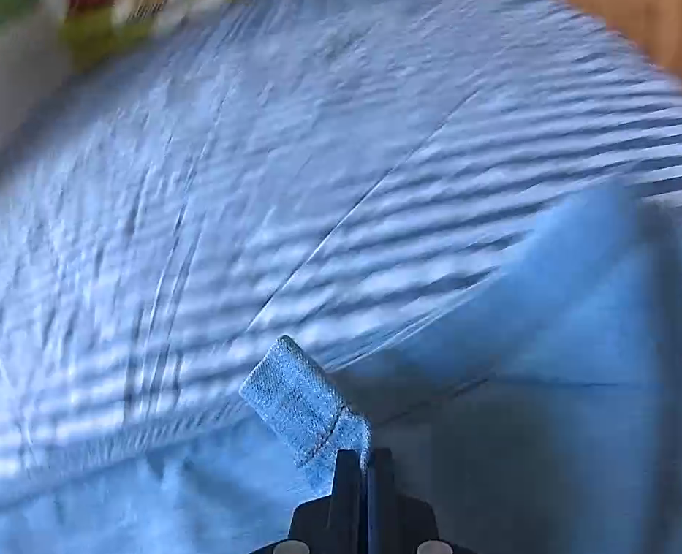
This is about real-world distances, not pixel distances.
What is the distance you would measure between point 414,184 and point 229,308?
12.3cm

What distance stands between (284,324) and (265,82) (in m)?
0.323

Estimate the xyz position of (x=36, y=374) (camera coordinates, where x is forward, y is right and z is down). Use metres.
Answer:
(0.259, -0.213, 0.059)

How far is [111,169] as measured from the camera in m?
0.434

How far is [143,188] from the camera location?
14.40 inches

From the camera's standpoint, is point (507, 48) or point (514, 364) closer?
point (514, 364)

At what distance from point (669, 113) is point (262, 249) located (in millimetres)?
291

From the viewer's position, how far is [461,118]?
28.8 cm

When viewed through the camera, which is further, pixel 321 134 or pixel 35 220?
pixel 35 220

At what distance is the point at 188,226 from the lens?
0.299 metres

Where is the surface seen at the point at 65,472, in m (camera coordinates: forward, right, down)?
(0.194, -0.150, 0.099)

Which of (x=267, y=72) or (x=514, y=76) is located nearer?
(x=514, y=76)

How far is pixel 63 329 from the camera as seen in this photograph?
278 millimetres

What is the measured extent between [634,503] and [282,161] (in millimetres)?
289

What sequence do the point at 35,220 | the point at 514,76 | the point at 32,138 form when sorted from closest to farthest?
1. the point at 514,76
2. the point at 35,220
3. the point at 32,138

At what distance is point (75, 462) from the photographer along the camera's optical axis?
0.645 feet

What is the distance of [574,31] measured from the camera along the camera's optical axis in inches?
13.97

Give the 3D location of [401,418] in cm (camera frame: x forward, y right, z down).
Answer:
(16.6, 2.3, 5.3)

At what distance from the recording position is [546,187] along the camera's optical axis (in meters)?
0.223

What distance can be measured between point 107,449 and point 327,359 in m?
0.124

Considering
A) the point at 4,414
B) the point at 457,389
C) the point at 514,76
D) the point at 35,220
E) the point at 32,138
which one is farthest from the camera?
the point at 32,138

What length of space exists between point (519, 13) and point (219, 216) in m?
0.391

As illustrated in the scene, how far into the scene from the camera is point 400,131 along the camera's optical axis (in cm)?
29.6
